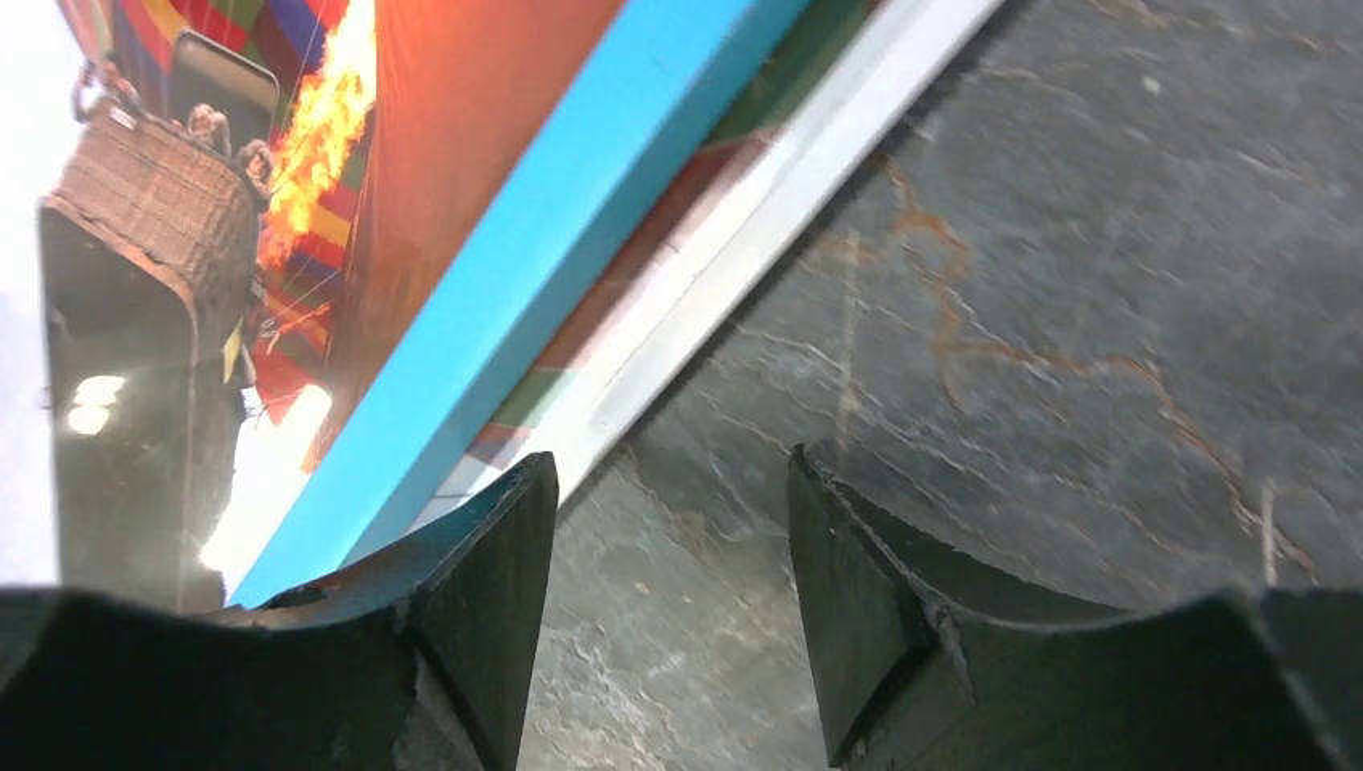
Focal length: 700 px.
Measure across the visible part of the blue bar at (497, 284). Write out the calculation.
True size ≈ 2.5 cm
Edges: (459, 255), (556, 330)
Size in the image = √((556 − 459)² + (330 − 255)²) = 123 px
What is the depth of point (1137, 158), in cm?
12.6
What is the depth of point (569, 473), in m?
0.166
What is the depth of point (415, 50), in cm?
16.9
